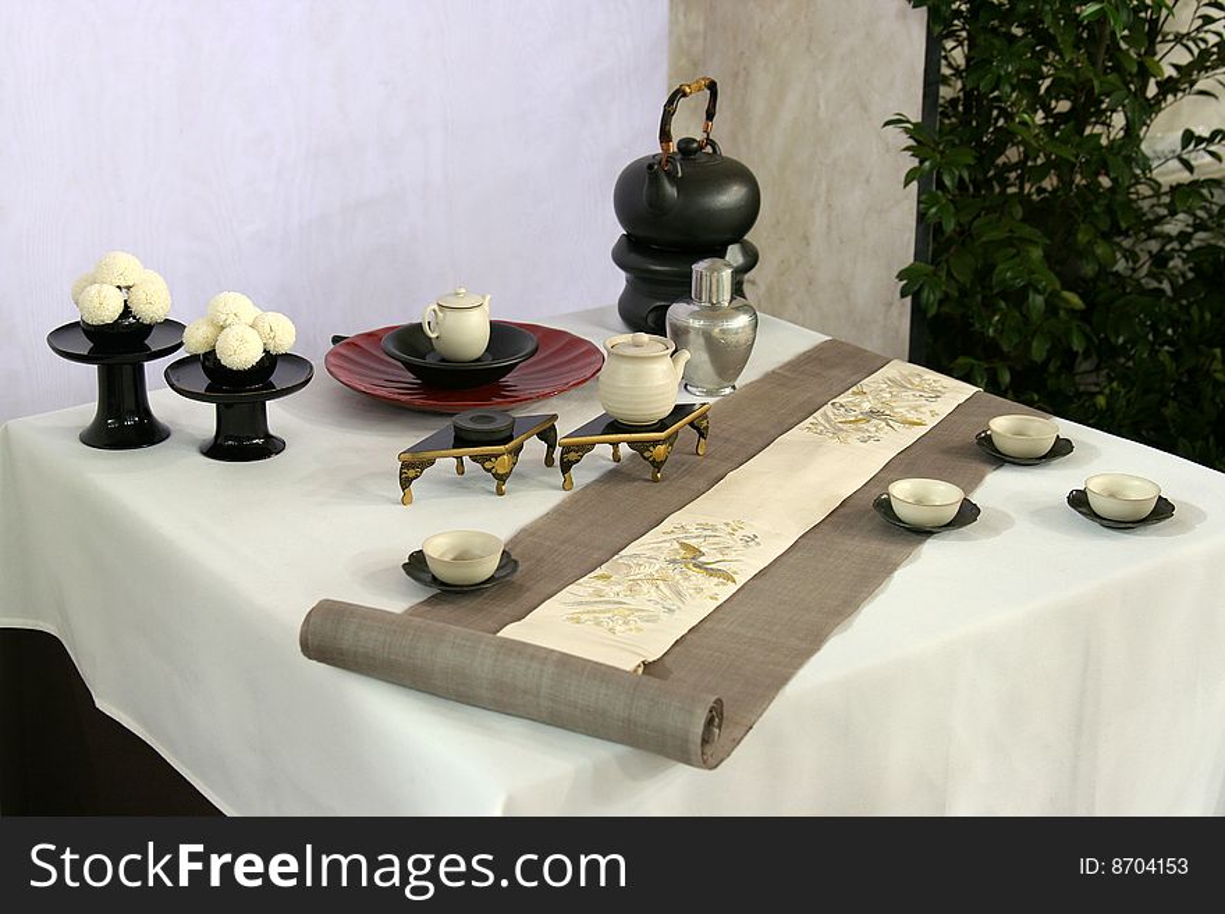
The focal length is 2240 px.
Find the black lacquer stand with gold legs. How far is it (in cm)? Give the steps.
Pixel: (476, 452)
Opposite edges: (400, 469), (556, 434)
Span in pixels = √((556 - 400)² + (469 - 434)²) = 160 px
Physical span ≈ 13.8 cm
Distance = focal length × physical span / span in pixels = 2240 × 13.8 / 160 = 193.2 cm
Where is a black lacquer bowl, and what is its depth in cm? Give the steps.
Pixel: (461, 372)
Opposite edges: (389, 356), (535, 354)
Span in pixels = √((535 - 389)² + (356 - 354)²) = 146 px
Physical span ≈ 14.0 cm
Distance = focal length × physical span / span in pixels = 2240 × 14.0 / 146 = 214.8 cm
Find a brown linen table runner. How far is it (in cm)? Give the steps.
Pixel: (724, 642)
Opposite edges: (318, 658), (1019, 408)
Span in pixels = √((1019 - 318)² + (658 - 408)²) = 744 px
Physical span ≈ 57.1 cm
Distance = focal length × physical span / span in pixels = 2240 × 57.1 / 744 = 171.9 cm
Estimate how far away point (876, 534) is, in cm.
186.6
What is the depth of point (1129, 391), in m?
3.055
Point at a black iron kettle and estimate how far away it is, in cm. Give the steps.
Pixel: (686, 187)
Opposite edges: (678, 249), (703, 77)
Span in pixels = √((703 - 678)² + (249 - 77)²) = 174 px
Physical span ≈ 17.9 cm
Distance = focal length × physical span / span in pixels = 2240 × 17.9 / 174 = 230.4 cm
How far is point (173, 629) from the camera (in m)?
1.838
